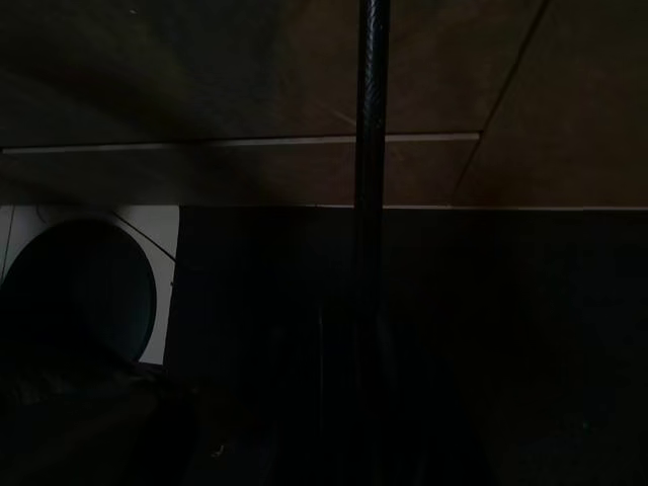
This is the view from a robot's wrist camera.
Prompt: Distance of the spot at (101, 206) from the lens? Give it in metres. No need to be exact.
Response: 0.78 metres

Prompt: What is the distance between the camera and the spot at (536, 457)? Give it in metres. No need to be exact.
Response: 0.58 metres

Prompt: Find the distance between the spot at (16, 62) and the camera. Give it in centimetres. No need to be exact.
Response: 29 centimetres

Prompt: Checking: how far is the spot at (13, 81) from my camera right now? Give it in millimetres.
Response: 314 millimetres

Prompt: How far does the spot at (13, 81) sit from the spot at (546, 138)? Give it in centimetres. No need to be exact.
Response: 45 centimetres

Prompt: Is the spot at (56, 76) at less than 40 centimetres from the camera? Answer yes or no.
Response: Yes

